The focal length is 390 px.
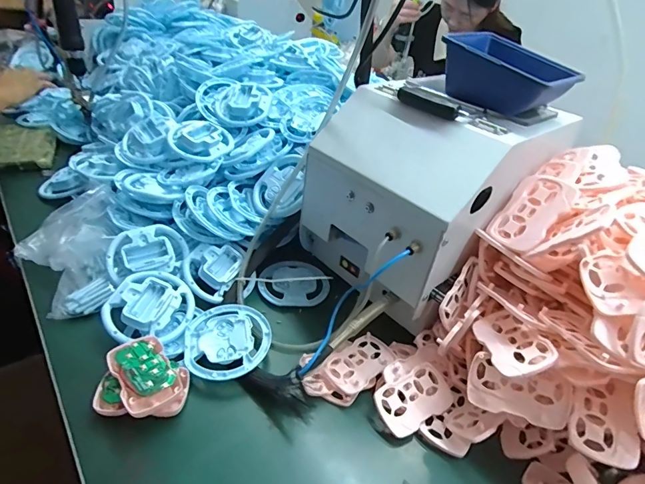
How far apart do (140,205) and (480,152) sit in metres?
0.49

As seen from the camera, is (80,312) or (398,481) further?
(80,312)

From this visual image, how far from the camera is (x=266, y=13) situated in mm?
1438

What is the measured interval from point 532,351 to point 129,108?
29.64 inches

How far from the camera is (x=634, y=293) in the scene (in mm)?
327

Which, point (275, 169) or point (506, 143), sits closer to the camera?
point (506, 143)

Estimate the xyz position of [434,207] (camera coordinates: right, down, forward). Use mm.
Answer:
(113, -35, 393)

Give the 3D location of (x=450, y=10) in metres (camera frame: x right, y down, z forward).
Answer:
(0.356, -0.647, 1.091)

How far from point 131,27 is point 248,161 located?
778mm

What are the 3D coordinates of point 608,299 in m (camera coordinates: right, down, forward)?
(0.241, 0.048, 0.329)

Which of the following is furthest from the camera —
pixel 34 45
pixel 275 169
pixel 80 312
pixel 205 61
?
pixel 34 45

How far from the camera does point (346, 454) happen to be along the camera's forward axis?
0.40 metres

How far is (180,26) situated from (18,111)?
1.579ft

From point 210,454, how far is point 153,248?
0.912 feet

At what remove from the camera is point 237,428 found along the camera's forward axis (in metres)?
0.41

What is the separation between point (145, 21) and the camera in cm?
114.6

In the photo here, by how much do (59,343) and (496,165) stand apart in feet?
1.74

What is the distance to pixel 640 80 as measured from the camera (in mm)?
1640

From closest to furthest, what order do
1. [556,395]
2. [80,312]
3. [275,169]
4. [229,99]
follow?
[556,395], [80,312], [275,169], [229,99]

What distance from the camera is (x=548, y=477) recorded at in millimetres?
386

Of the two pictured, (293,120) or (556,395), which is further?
(293,120)

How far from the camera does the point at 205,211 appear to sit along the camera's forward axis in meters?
0.58

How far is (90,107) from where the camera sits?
32.09 inches
